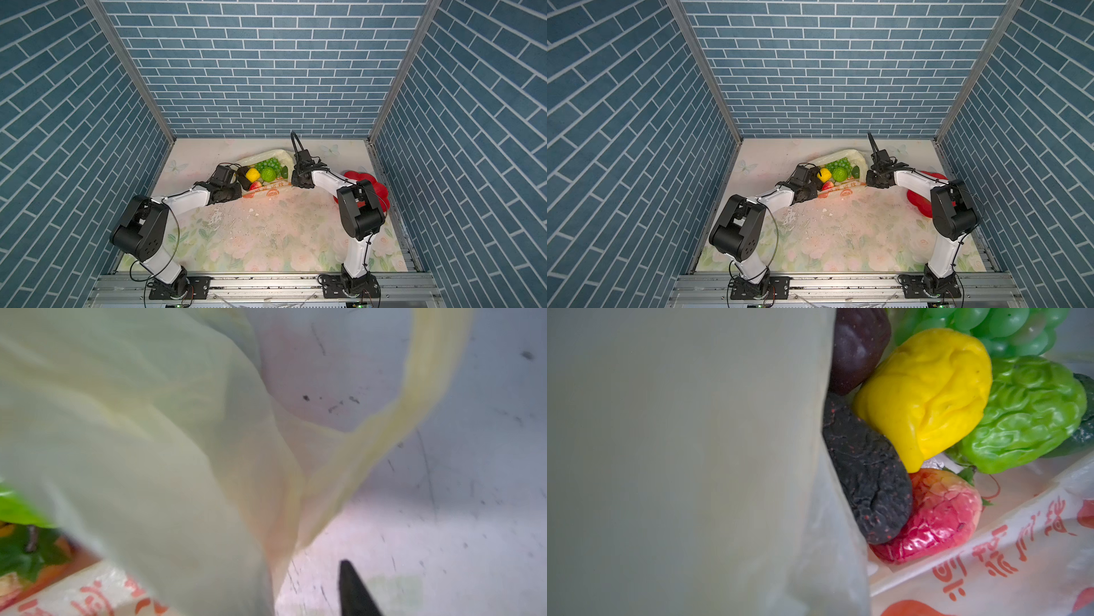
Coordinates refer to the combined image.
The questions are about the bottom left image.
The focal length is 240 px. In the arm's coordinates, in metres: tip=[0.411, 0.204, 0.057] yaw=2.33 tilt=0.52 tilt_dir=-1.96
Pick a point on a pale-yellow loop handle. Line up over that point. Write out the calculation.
Pale-yellow loop handle: pixel (434, 345)
Where the gripper would land: (314, 533)
Offset right in the picture ≈ 0.061 m
Offset up in the picture ≈ 0.094 m
Picture right, in the arm's axes = (cos(yaw), sin(yaw)) = (cos(2.33), sin(2.33)) = (-0.688, 0.725)
Picture up, in the arm's axes = (-sin(yaw), cos(yaw)) = (-0.725, -0.688)
Move = offset right · picture right + offset up · picture up = 0.061 · (-0.688, 0.725) + 0.094 · (-0.725, -0.688) = (-0.110, -0.020) m
Goal = tip + move = (0.411, 0.204) + (-0.110, -0.020) = (0.301, 0.184) m
Length of the move = √((-0.110)² + (-0.020)²) = 0.112 m
Already lined up (within 0.02 m)? 0.112 ≥ 0.02, so no
